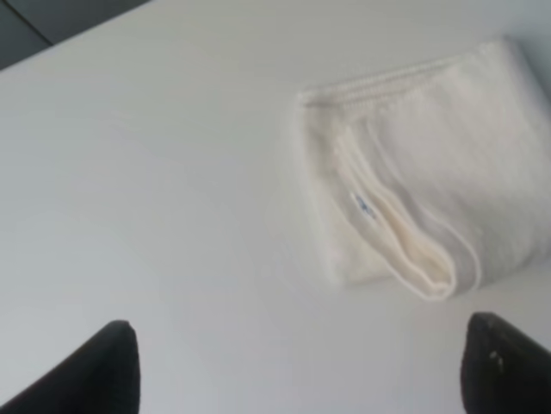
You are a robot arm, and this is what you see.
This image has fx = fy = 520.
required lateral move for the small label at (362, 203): right
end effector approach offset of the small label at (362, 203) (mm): 286
